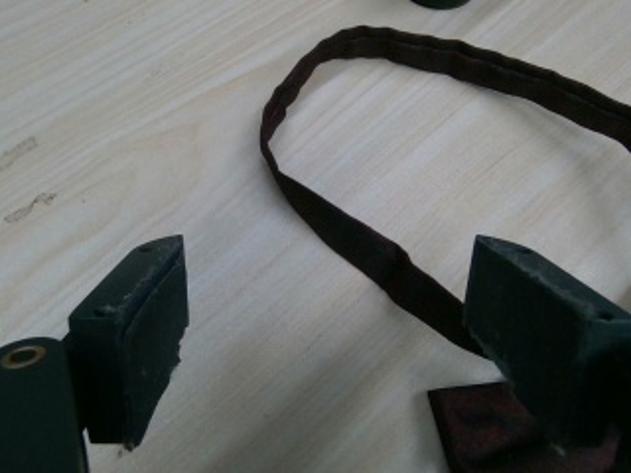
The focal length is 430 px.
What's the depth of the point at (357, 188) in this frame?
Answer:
15.5cm
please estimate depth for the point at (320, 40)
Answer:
18.5cm
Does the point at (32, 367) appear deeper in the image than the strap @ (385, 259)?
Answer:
Nope
